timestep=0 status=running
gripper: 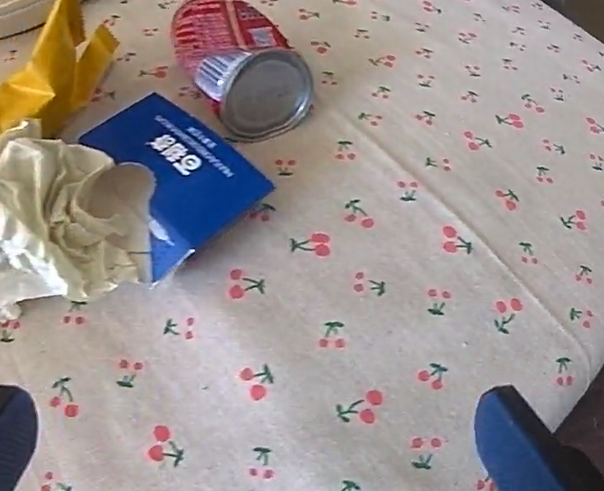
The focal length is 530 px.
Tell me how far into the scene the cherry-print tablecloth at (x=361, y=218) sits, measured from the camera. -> 0.240 m
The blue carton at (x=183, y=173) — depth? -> 0.217 m
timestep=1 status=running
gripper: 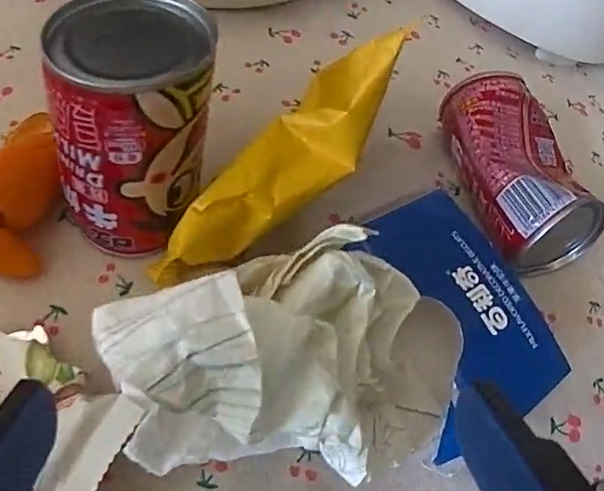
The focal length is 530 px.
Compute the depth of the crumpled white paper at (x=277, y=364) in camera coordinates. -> 0.117 m
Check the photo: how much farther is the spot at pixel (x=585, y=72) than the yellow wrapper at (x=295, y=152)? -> 0.175 m
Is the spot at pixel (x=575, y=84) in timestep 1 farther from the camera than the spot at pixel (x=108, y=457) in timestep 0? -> yes
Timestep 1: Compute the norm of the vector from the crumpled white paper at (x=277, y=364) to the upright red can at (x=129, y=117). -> 0.072 m
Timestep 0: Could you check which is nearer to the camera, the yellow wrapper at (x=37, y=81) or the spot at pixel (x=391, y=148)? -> the yellow wrapper at (x=37, y=81)
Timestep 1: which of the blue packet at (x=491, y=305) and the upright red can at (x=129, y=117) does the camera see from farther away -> the blue packet
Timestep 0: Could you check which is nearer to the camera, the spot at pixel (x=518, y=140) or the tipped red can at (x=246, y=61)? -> the tipped red can at (x=246, y=61)
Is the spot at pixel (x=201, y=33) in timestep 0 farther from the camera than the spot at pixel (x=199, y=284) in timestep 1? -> yes
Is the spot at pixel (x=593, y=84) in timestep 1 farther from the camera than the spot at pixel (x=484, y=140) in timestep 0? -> yes
